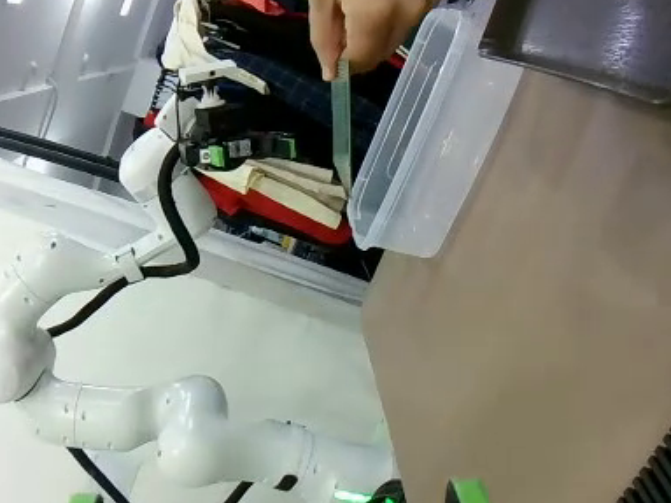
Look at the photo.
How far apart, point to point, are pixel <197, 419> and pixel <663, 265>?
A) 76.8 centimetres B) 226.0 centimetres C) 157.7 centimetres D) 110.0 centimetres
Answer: A
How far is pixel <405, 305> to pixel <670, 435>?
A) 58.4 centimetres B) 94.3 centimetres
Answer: A
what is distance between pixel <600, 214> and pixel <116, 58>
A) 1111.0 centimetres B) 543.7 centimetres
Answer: B
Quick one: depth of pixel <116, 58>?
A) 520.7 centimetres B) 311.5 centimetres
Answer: A
